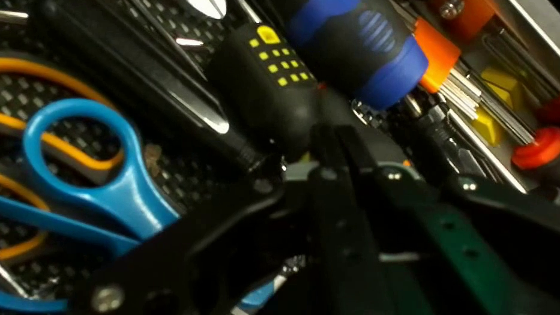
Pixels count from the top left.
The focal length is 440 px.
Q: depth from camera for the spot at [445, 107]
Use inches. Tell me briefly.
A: 10.2 in or so.
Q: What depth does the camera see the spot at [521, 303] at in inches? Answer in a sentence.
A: The spot at [521, 303] sits about 2.9 in away.
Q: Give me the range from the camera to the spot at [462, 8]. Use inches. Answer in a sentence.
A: It's roughly 9.7 in from the lens.
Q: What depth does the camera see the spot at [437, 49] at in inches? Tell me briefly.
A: About 9.9 in.
